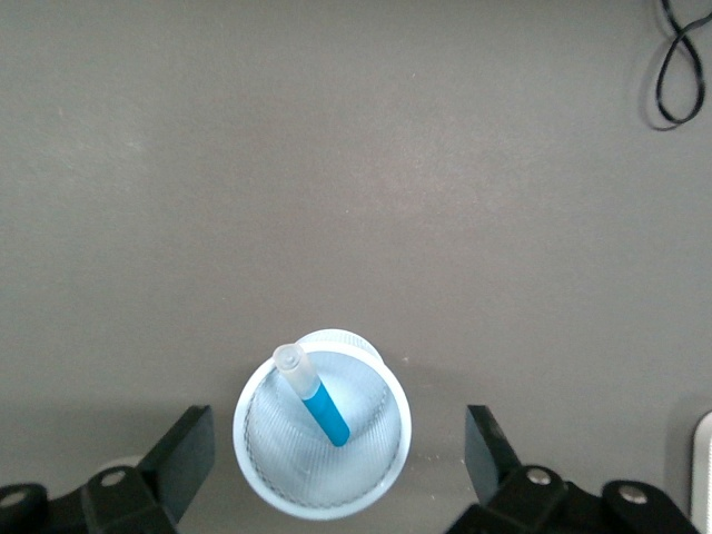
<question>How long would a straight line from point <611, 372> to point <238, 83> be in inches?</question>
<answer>The segment joining point <611, 372> and point <238, 83> has a length of 14 inches.</answer>
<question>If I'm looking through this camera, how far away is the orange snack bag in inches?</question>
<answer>No orange snack bag in view, so I can't say.</answer>
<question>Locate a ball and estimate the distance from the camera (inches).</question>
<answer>The camera can't see the ball from here.</answer>
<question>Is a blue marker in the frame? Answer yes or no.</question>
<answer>yes</answer>
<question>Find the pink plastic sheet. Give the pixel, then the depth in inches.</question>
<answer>This image doesn't seem to have a pink plastic sheet in it.</answer>
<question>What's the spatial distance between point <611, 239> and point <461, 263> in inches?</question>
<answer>distance from point <611, 239> to point <461, 263> is roughly 5 inches</answer>
